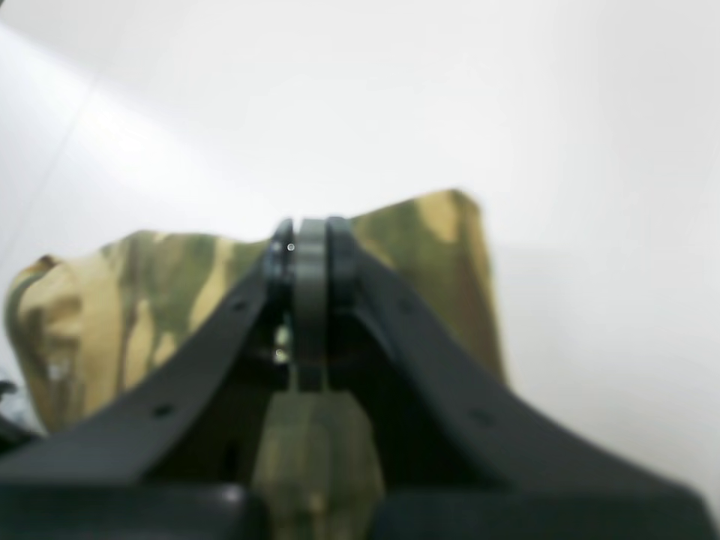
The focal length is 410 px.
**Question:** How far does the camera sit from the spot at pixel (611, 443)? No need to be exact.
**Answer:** roughly 0.15 m

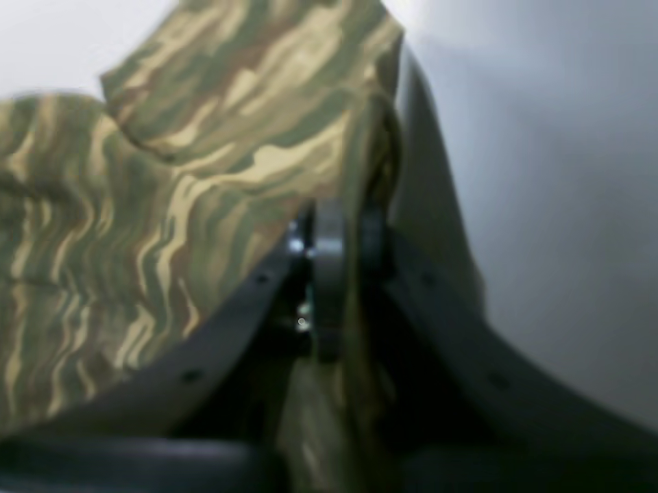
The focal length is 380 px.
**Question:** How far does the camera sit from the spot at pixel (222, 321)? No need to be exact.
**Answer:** roughly 0.07 m

